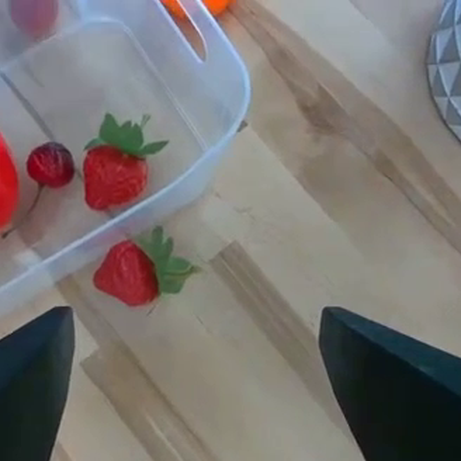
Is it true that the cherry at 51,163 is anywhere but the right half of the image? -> yes
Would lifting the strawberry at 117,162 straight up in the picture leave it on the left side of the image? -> yes
